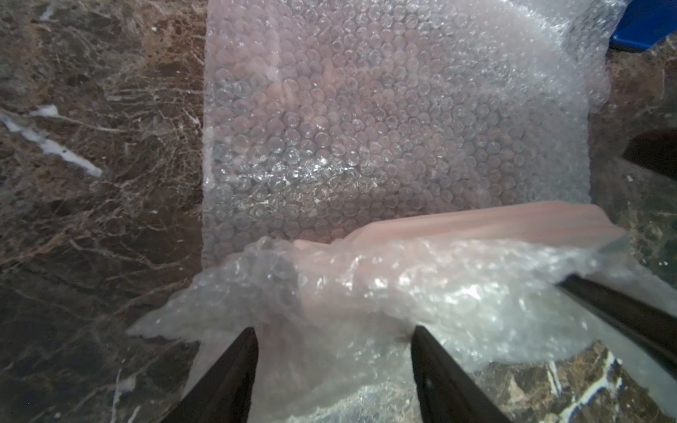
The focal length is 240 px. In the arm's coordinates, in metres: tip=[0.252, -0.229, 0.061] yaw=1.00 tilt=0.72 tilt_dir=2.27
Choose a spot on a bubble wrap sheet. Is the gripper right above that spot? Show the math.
Bubble wrap sheet: pixel (382, 109)
Going straight down, the gripper lands at: (312, 314)
Error right in the image ~ 0.046 m
Error up in the image ~ 0.127 m
Image right, in the arm's axes = (cos(yaw), sin(yaw)) = (cos(1.00), sin(1.00)) = (0.540, 0.841)
Image up, in the arm's axes = (-sin(yaw), cos(yaw)) = (-0.841, 0.540)
Move = error right * image right + error up * image up = 0.046 * (0.540, 0.841) + 0.127 * (-0.841, 0.540) = (-0.082, 0.107) m
New position = tip + move = (0.252, -0.229) + (-0.082, 0.107) = (0.170, -0.122) m
Distance to move = sqrt((-0.082)**2 + 0.107**2) = 0.135 m
Lined up (within 0.02 m)? 0.135 >= 0.02, so no
